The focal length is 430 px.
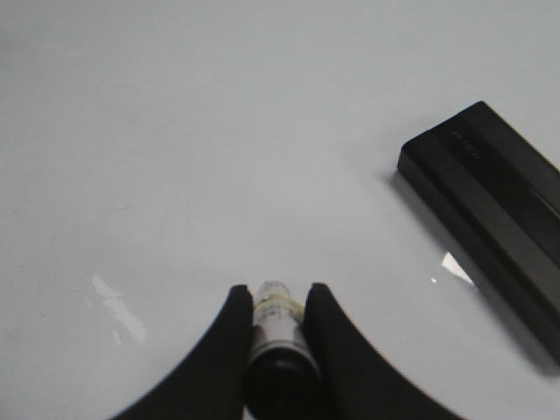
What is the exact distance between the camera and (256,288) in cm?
23.3

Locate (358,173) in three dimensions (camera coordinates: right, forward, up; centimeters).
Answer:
(4.4, 25.2, 1.6)

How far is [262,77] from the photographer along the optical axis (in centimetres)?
30.2

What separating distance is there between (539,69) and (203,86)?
0.22 meters

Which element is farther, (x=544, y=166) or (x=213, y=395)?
(x=544, y=166)

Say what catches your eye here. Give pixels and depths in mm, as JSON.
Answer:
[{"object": "whiteboard", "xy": [219, 132], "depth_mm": 288}, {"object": "black rectangular eraser", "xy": [500, 210], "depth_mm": 198}, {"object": "marker", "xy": [276, 328], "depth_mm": 96}]

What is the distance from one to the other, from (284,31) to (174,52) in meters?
0.09

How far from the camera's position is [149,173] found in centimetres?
28.3

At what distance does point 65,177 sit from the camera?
29.6 centimetres

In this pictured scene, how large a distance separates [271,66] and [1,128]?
21.4cm

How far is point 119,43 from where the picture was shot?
0.35 meters

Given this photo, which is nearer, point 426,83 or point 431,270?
point 431,270

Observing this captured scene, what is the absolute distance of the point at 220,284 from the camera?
238mm

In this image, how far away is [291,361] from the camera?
0.269 feet

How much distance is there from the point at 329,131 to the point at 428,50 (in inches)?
3.41

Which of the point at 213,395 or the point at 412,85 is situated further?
the point at 412,85

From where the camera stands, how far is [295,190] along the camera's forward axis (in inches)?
10.06

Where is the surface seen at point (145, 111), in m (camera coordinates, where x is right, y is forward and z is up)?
(-0.099, 0.310, 0.064)
